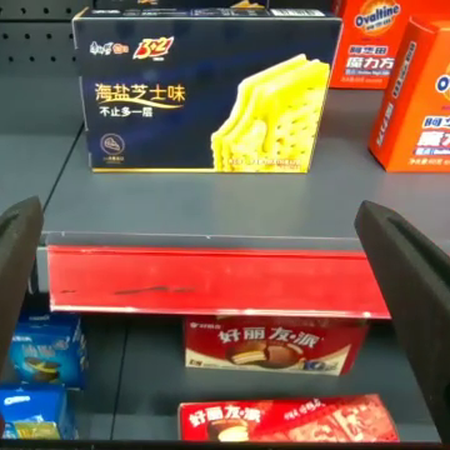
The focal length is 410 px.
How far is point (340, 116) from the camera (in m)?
0.409
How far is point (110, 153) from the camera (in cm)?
32.2
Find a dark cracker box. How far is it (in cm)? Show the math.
Location: (208, 90)
Opposite edges: (80, 85), (327, 87)
Size in the image = √((327 − 80)² + (87 − 85)²) = 247 px
True size ≈ 17.4 cm
Depth = focal length × true size / size in the image = 410 × 17.4 / 247 = 28.9 cm
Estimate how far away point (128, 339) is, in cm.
70.8
